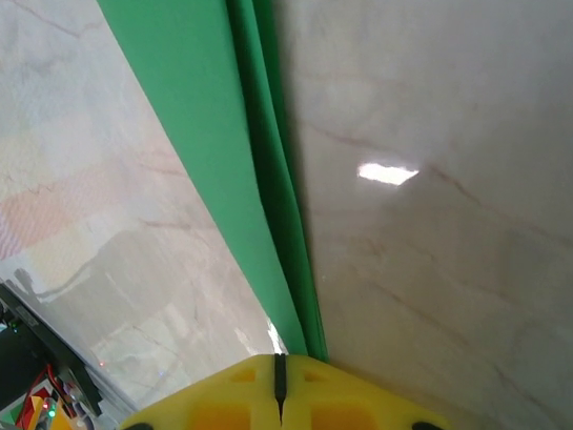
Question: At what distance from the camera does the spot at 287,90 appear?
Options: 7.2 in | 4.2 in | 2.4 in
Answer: 2.4 in

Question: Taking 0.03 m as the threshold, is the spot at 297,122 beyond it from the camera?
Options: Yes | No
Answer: Yes

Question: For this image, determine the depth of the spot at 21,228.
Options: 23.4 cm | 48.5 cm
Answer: 23.4 cm

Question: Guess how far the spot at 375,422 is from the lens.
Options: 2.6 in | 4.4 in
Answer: 2.6 in

